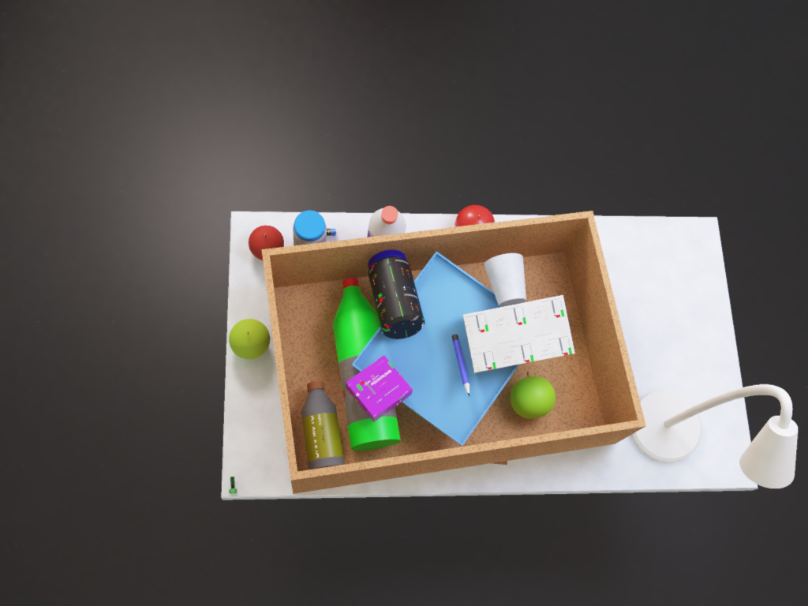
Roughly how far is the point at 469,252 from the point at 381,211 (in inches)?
7.60

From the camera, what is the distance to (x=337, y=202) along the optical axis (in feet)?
8.339

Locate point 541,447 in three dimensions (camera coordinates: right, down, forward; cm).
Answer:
(23.8, 25.1, 159.3)

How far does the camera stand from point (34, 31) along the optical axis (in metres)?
2.626

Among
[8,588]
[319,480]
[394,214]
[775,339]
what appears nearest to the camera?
[319,480]

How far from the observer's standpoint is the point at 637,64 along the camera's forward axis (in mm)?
2781

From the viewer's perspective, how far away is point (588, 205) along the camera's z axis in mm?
2611

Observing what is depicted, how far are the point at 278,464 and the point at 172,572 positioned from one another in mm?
729

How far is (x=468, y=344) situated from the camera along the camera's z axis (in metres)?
1.639

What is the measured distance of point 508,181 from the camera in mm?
2612

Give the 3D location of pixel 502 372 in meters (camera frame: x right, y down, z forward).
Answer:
(0.174, 0.122, 1.632)

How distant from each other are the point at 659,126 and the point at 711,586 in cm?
129.8

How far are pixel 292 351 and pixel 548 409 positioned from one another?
48.0cm

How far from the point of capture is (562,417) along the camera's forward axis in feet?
5.634

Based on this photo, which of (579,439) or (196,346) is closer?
(579,439)

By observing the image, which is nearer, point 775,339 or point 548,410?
point 548,410

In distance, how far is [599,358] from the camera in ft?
5.590

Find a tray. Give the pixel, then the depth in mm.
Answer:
(437, 353), 1633 mm
